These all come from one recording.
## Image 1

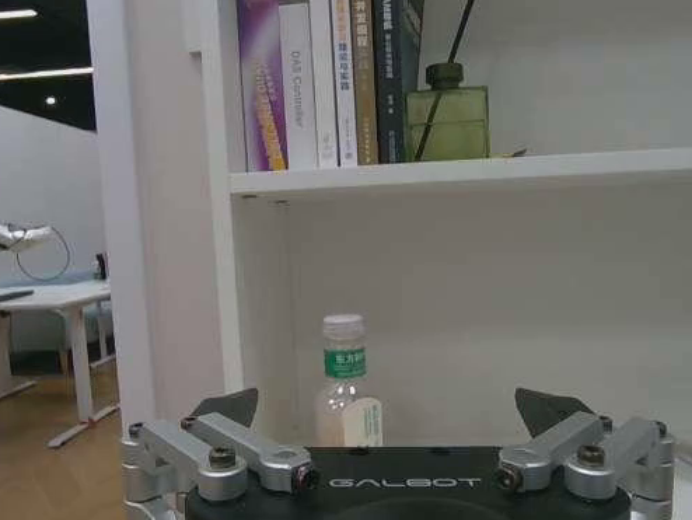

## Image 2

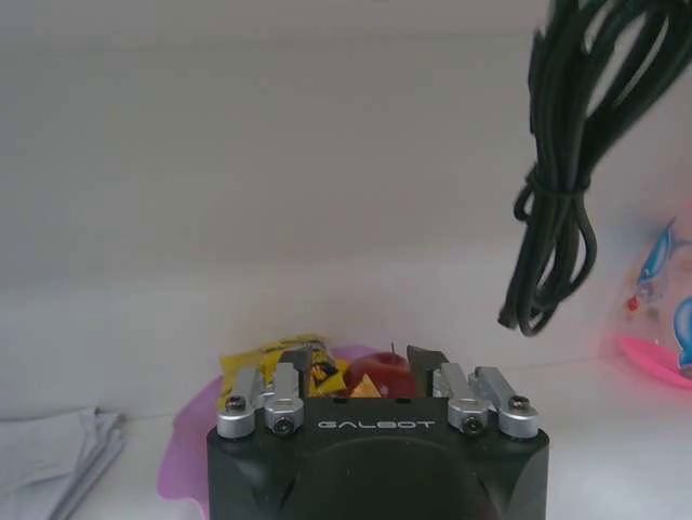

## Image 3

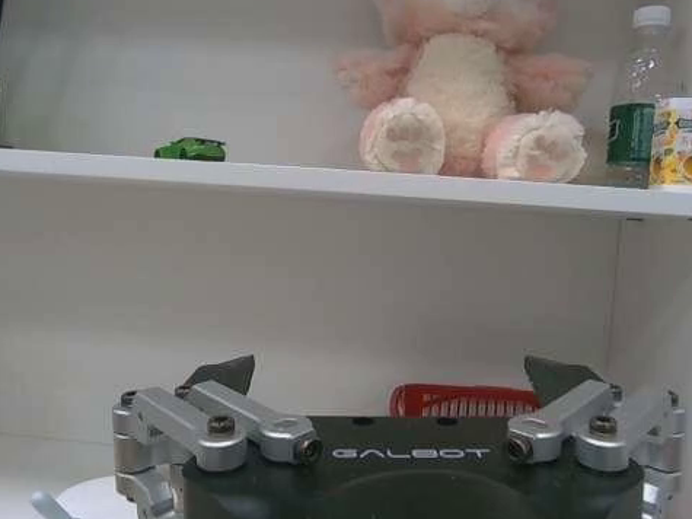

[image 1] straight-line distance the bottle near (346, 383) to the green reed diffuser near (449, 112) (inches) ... 12.0
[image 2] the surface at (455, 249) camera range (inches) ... 17.9
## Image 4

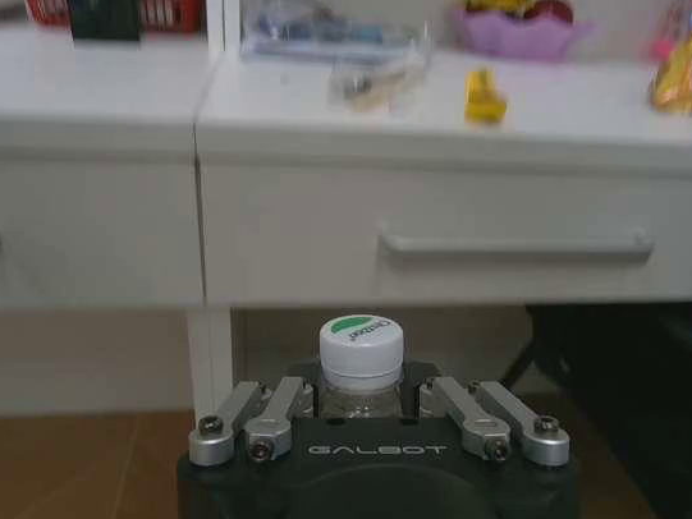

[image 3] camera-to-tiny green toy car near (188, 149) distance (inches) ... 19.5
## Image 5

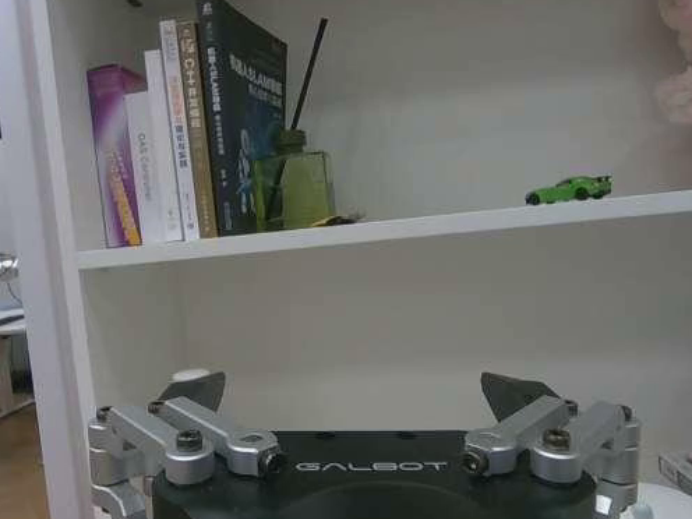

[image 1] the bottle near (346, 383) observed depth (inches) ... 20.7
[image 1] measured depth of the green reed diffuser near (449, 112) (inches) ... 23.3
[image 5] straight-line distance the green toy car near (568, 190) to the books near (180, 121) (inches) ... 15.9
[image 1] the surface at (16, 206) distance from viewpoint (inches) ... 177.8
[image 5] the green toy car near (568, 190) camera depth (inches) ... 21.2
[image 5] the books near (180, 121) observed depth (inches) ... 23.0
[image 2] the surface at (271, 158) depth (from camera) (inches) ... 15.8
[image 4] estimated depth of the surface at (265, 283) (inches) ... 15.6
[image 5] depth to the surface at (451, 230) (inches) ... 20.1
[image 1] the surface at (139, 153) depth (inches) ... 30.5
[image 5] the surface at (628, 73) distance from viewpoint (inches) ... 27.7
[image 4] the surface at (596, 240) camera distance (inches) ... 16.8
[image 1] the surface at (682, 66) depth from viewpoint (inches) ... 26.7
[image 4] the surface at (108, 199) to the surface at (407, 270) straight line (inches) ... 9.1
